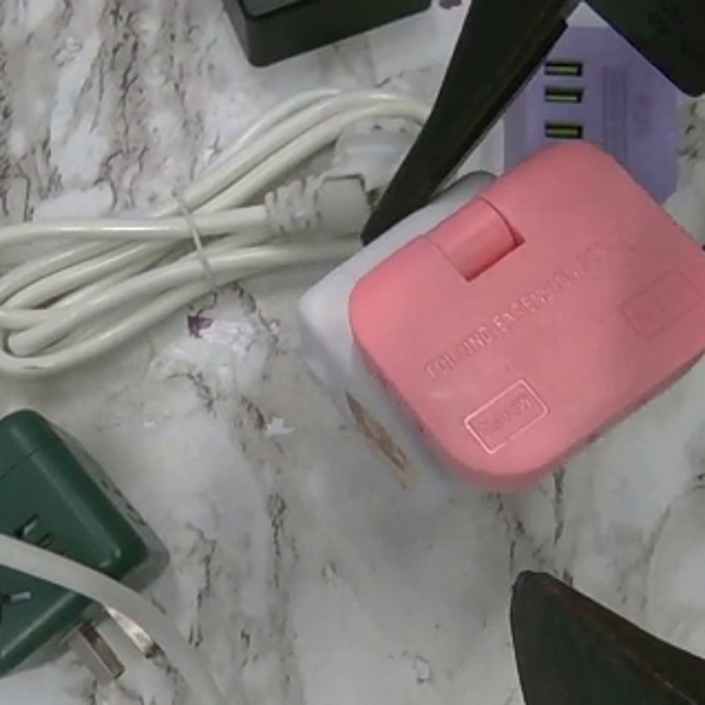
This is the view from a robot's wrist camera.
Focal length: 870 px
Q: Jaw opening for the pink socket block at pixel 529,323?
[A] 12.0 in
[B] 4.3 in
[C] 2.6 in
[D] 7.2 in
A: C
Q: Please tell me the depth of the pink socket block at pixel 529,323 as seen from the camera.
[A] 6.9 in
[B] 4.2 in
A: A
